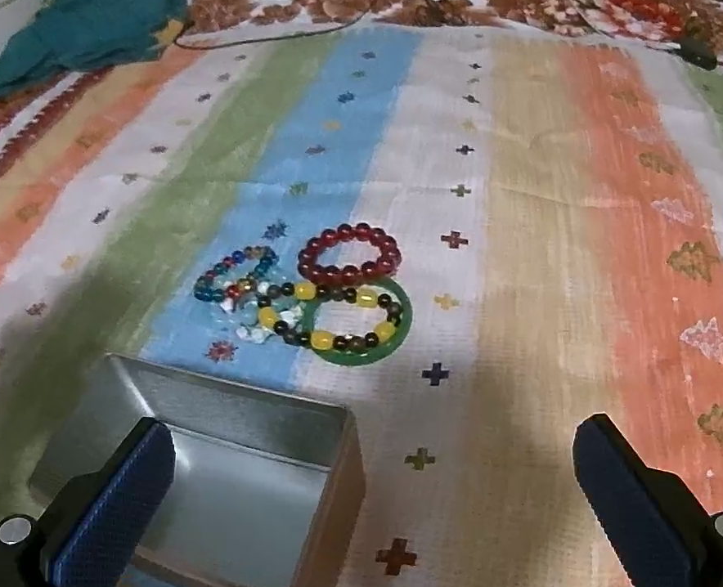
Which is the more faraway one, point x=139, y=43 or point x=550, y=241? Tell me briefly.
My answer is point x=139, y=43.
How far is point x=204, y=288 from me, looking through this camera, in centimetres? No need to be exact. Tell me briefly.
I'd say 36 centimetres.
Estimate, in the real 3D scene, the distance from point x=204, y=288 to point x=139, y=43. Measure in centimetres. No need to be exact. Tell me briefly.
66 centimetres or so.
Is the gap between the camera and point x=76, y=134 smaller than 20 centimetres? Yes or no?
No
